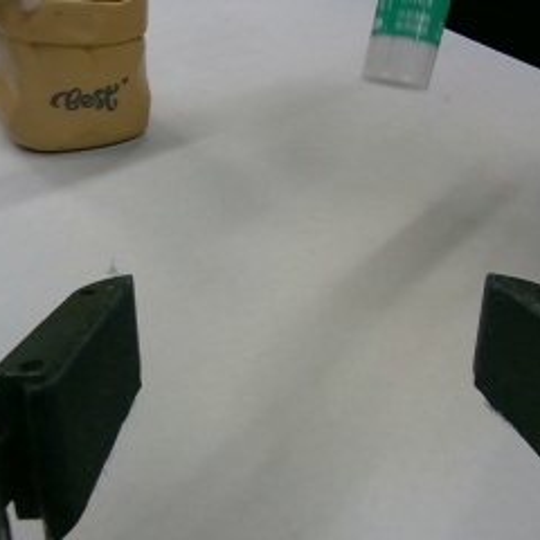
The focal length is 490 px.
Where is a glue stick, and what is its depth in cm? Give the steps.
Position in the image: (415, 61)
Opposite edges: (371, 32), (437, 46)
Apparent size = sqrt((437 - 371)**2 + (46 - 32)**2) = 67 px
Physical size ~ 2.4 cm
Distance = focal length * physical size / apparent size = 490 * 2.4 / 67 = 17.6 cm
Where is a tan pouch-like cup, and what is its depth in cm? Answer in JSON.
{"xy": [68, 95], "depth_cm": 23.7}
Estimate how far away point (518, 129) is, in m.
0.373
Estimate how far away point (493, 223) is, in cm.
28.2
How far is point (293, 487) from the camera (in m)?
0.158
